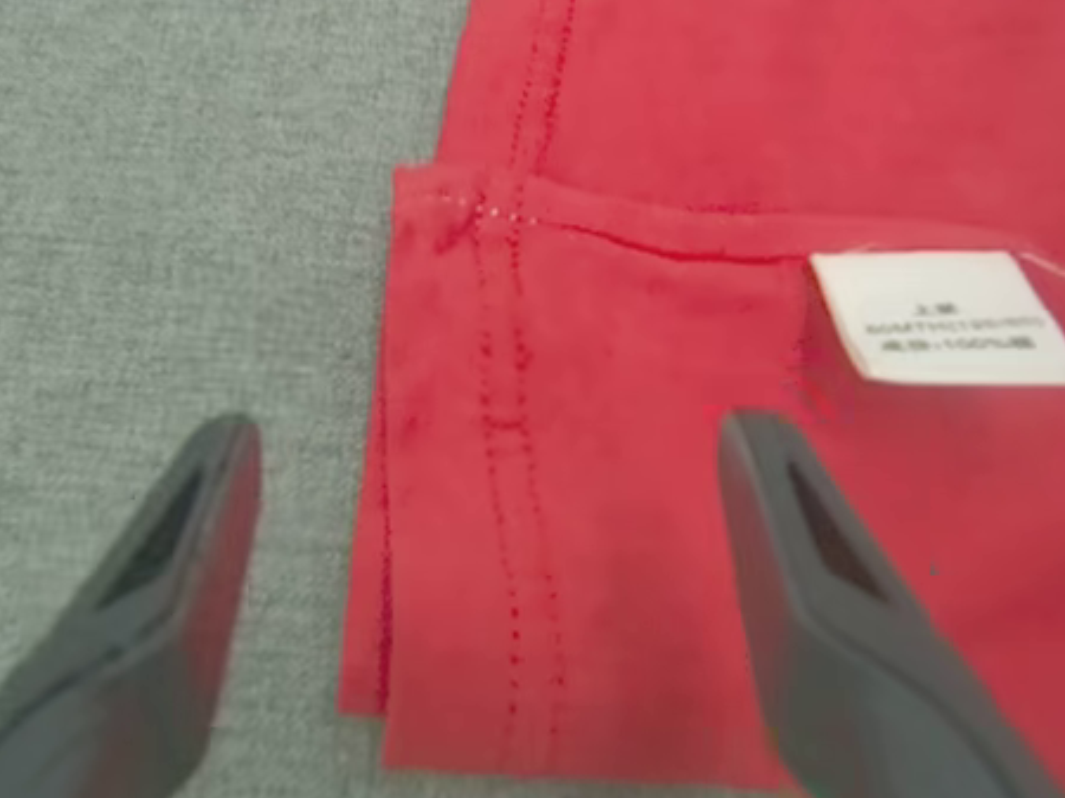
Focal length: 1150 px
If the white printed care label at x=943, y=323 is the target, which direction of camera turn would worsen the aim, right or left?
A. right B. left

B

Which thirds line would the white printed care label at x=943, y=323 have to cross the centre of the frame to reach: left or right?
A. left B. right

A

